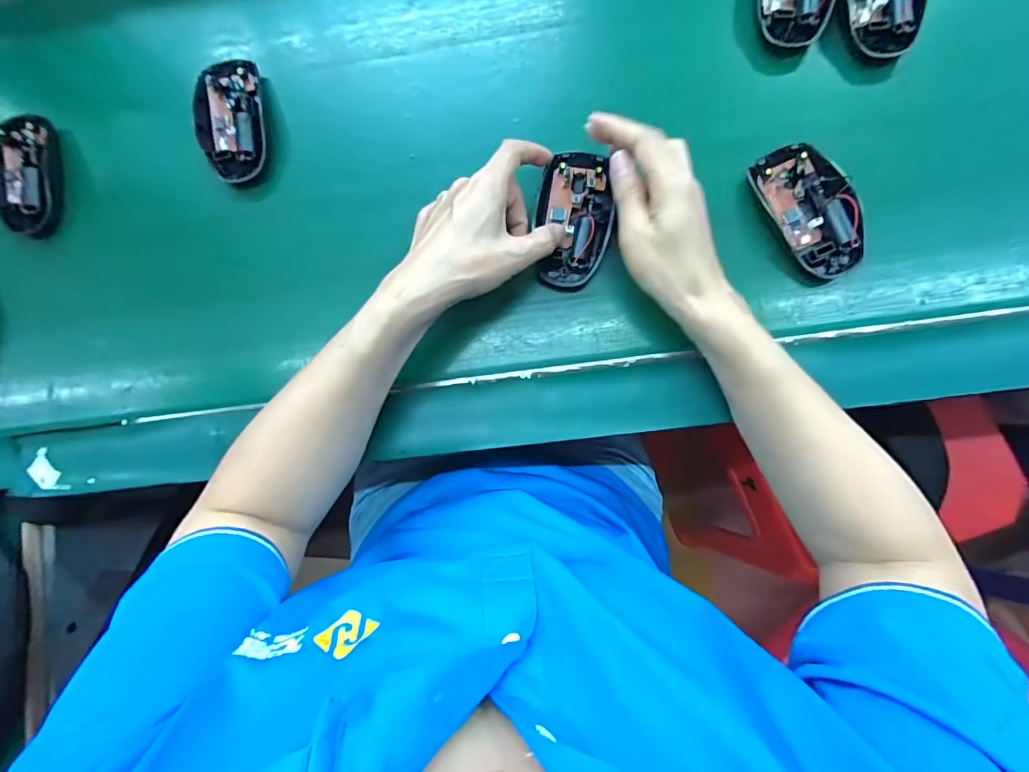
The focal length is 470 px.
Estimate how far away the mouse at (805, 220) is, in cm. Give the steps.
Endpoints: (778, 148), (851, 269)
Real span ~ 10.3 cm
Span in the image = sqrt((851 - 778)**2 + (269 - 148)**2) = 141 px
Distance from the camera = focal length * real span / span in the image = 470 * 10.3 / 141 = 34.3 cm
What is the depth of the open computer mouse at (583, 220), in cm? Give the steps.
Endpoints: (584, 152), (565, 291)
Real span ~ 10.8 cm
Span in the image = sqrt((584 - 565)**2 + (291 - 152)**2) = 140 px
Distance from the camera = focal length * real span / span in the image = 470 * 10.8 / 140 = 36.3 cm
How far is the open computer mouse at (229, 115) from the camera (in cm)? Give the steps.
Endpoints: (223, 61), (237, 186)
Real span ~ 10.6 cm
Span in the image = sqrt((237 - 223)**2 + (186 - 61)**2) = 126 px
Distance from the camera = focal length * real span / span in the image = 470 * 10.6 / 126 = 39.5 cm
